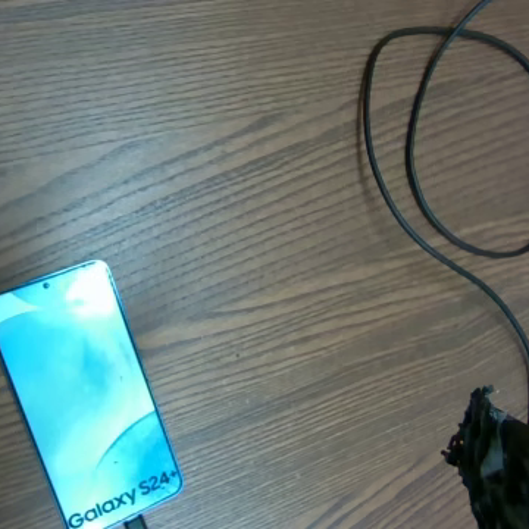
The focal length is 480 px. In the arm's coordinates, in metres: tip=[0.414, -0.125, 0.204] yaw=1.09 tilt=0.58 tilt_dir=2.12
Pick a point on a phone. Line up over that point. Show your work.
Phone: at (75, 375)
Spot straight below the gripper: (93, 329)
Error right in the picture ≈ -0.010 m
Error up in the picture ≈ -0.028 m
Picture right, in the arm's axes = (cos(yaw), sin(yaw)) = (cos(1.09), sin(1.09)) = (0.462, 0.887)
Picture up, in the arm's axes = (-sin(yaw), cos(yaw)) = (-0.887, 0.462)
Move = error right · picture right + error up · picture up = -0.010 · (0.462, 0.887) + (-0.028) · (-0.887, 0.462) = (0.020, -0.022) m
New position = tip + move = (0.414, -0.125) + (0.020, -0.022) = (0.434, -0.147) m
Length of the move = √(0.020² + (-0.022)²) = 0.030 m
Lined up to begin with (within 0.02 m)? 0.030 ≥ 0.02, so no
